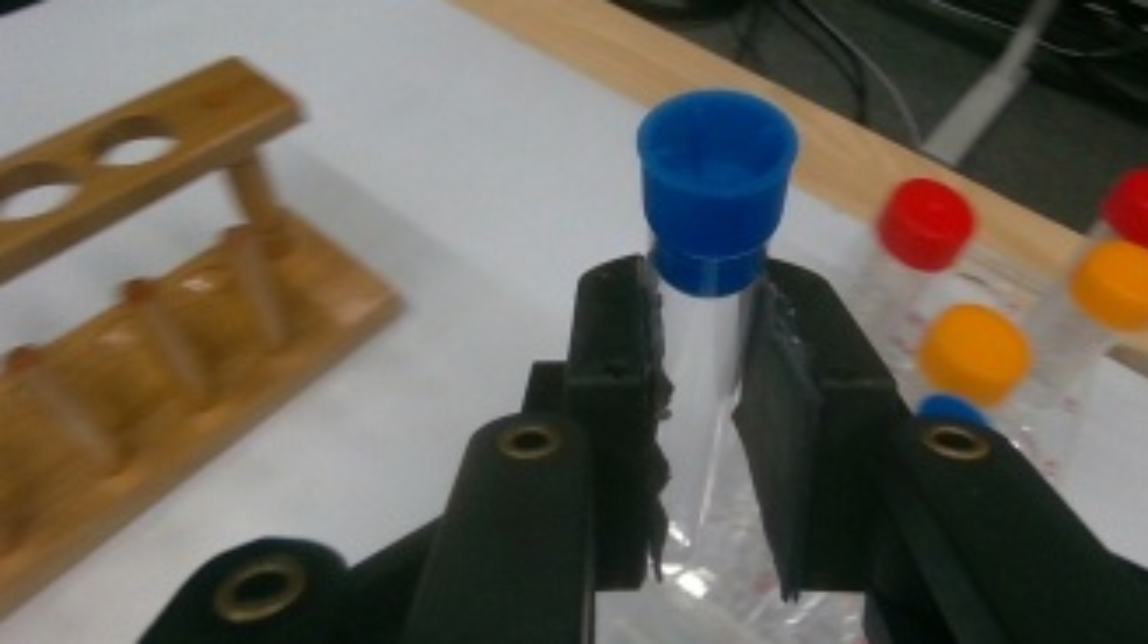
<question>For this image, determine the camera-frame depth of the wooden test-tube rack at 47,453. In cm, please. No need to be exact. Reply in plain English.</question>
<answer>From the lens, the wooden test-tube rack at 47,453 is about 23 centimeters away.</answer>
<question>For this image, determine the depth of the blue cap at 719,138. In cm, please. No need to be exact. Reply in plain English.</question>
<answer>From the lens, the blue cap at 719,138 is about 7 centimeters away.</answer>
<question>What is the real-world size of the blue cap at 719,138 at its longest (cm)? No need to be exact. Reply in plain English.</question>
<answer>The span of the blue cap at 719,138 along its longest direction is 2 centimeters.</answer>
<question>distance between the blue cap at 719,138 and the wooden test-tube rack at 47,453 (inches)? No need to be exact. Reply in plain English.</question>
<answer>As the crow flies, the blue cap at 719,138 to the wooden test-tube rack at 47,453 is 10 inches.</answer>
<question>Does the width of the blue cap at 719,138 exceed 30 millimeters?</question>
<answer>no</answer>
